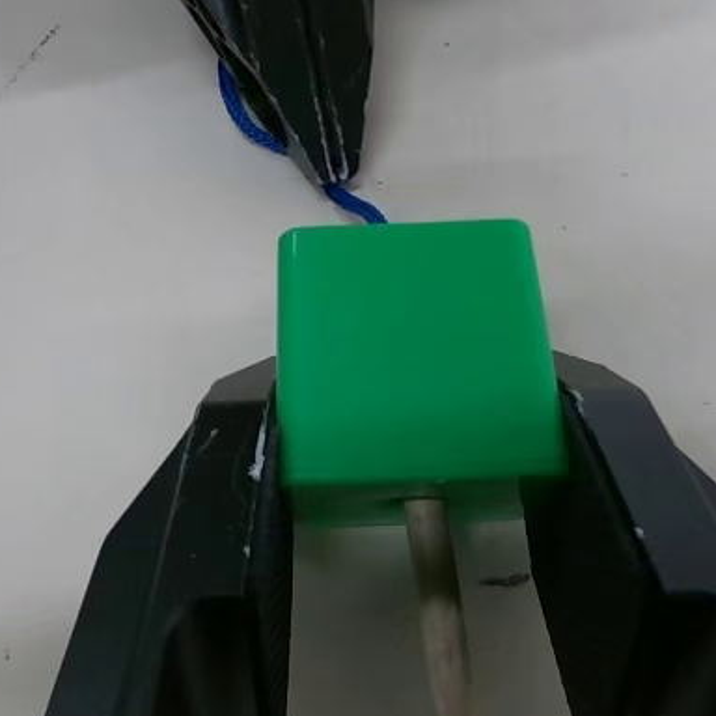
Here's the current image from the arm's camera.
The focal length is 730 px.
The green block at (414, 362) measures 0.028 meters across.
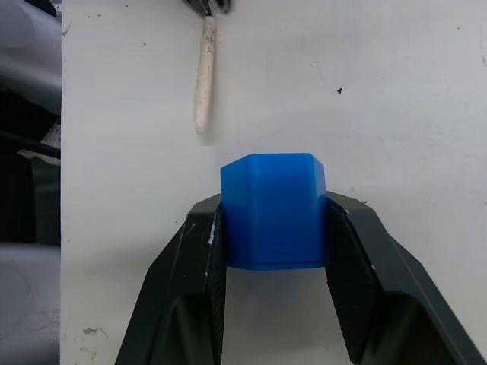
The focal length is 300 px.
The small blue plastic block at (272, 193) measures 0.028 meters across.
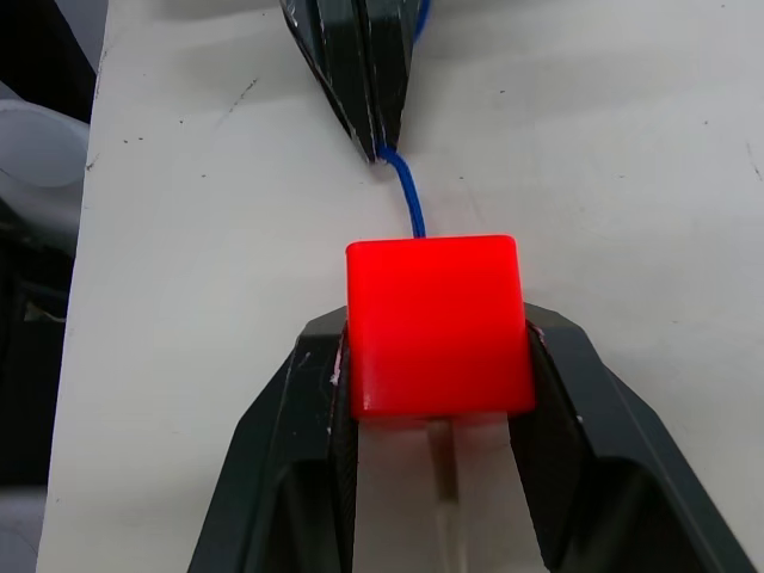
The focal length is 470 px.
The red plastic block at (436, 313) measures 0.028 meters across.
